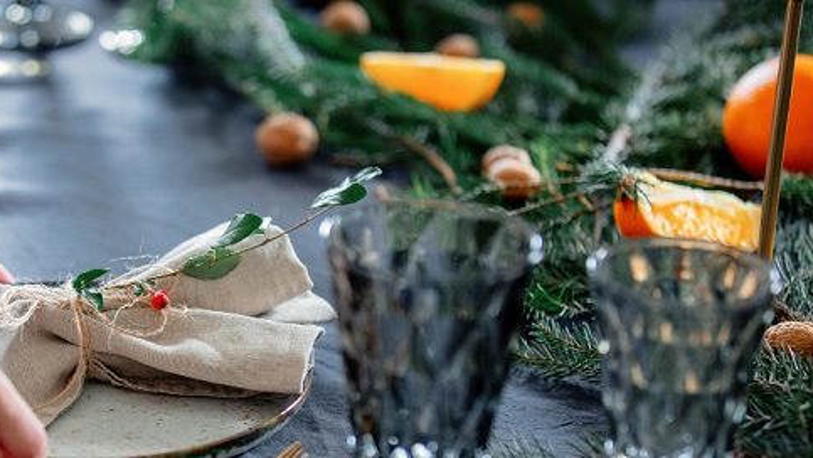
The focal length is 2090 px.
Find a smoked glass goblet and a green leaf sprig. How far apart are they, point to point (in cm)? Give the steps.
Smoked glass goblet: at (423, 388), depth ≈ 77.8 cm
Green leaf sprig: at (226, 244), depth ≈ 97.5 cm
Difference across the image ≈ 9.4 cm
Depth difference = 97.5 − 77.8 = 19.7 cm
Straight-line distance = √(difference across the image² + depth difference²) = √(9.4² + 19.7²) = 21.8 cm
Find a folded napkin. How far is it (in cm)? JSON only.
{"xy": [127, 327], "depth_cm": 95.3}
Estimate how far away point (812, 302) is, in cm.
100.1
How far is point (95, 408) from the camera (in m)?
0.923
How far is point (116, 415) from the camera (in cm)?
91.8
